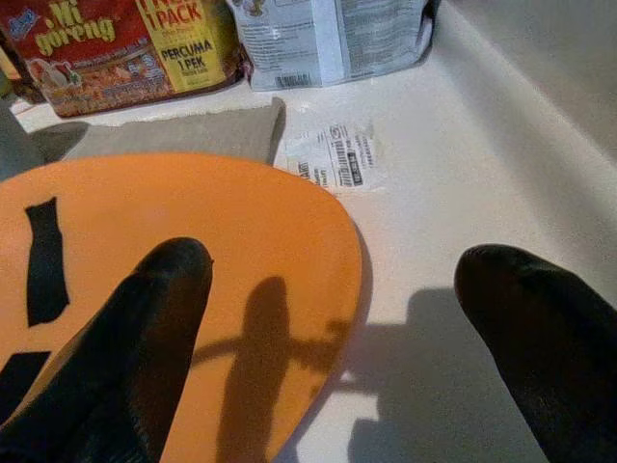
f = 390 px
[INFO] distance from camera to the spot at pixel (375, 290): 15 centimetres
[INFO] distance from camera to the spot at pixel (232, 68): 33 centimetres
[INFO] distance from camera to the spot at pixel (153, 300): 7 centimetres
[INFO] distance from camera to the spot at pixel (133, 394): 6 centimetres
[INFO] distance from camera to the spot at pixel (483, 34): 22 centimetres
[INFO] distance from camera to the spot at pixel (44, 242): 20 centimetres
